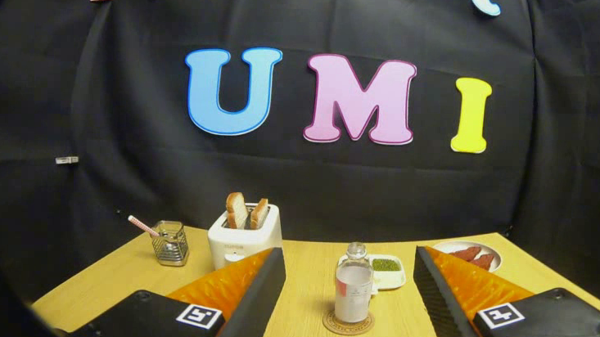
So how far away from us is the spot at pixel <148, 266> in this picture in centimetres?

56.0

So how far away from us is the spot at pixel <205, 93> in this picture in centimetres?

78.2

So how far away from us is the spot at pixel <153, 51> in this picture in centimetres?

75.3

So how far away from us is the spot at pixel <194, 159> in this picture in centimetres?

81.4

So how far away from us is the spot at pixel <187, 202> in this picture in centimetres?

83.7

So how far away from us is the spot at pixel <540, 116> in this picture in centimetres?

76.2

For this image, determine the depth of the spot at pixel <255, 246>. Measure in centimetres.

45.4

